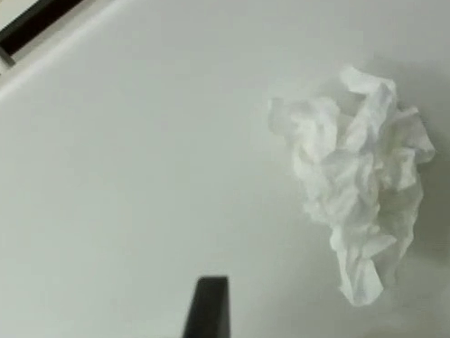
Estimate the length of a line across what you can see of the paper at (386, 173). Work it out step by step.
Real size: about 5.3 cm
Edge pixels: (304, 210), (434, 153)
Apparent size = sqrt((434 - 304)^2 + (210 - 153)^2) = 142 px
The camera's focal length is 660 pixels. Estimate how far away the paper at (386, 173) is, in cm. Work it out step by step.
Depth = focal length * real size / apparent size = 660 * 5.3 / 142 = 24.6 cm
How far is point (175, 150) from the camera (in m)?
0.25
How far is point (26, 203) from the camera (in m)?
0.26
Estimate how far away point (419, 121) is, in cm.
23.9
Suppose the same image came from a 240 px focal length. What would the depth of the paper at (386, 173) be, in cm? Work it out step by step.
Depth = focal length * real size / apparent size = 240 * 5.3 / 142 = 9.0 cm
